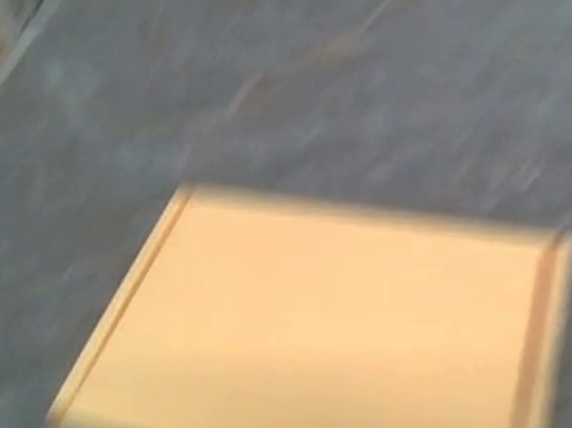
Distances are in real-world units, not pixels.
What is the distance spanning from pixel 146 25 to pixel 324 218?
10.08 inches

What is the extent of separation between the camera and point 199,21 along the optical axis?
1.574 feet

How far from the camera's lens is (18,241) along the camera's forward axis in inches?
14.58

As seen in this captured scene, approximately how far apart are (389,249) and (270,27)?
234mm

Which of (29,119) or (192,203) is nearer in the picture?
(192,203)

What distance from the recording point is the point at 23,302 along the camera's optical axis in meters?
0.342

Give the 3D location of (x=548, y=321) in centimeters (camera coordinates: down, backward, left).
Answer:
(3.5, -23.3, -8.4)

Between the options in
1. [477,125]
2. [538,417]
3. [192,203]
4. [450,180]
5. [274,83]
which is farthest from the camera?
[274,83]

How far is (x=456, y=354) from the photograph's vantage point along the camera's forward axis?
23.2cm

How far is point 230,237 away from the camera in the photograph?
0.938 feet

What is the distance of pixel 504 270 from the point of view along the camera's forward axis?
0.822 feet

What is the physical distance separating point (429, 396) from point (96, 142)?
255 mm

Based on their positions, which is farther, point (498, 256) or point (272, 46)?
point (272, 46)

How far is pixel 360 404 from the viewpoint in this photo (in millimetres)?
227

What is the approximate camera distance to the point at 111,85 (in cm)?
44.7

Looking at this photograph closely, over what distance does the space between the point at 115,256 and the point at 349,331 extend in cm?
14.4

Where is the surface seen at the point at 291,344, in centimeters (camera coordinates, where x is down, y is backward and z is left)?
(4.3, -24.7, -0.2)

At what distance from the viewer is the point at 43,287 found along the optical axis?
34.7 cm

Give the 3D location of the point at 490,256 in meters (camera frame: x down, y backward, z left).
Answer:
(0.015, -0.256, -0.071)

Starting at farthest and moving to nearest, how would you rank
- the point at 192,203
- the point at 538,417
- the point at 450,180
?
the point at 450,180, the point at 192,203, the point at 538,417

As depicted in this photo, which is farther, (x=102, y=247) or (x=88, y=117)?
(x=88, y=117)

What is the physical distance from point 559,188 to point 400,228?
0.323 feet

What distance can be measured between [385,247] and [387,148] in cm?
10.9
